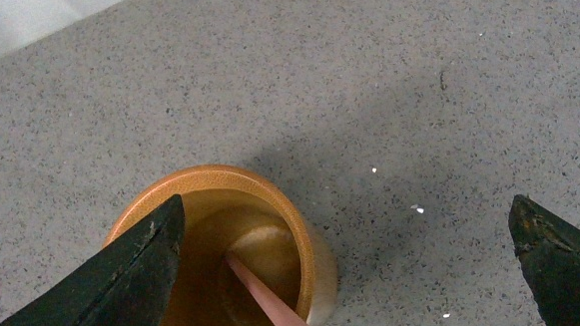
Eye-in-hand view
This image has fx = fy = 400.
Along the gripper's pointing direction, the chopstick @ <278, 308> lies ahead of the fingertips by 0.008 m.
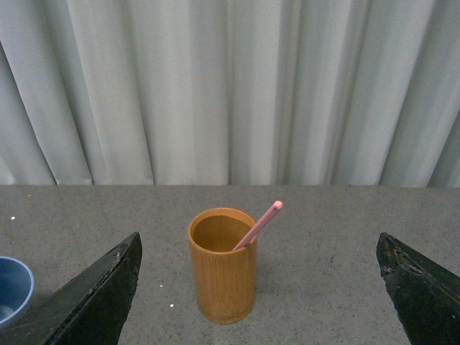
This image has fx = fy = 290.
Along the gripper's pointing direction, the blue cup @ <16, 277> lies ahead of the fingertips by 0.167 m.
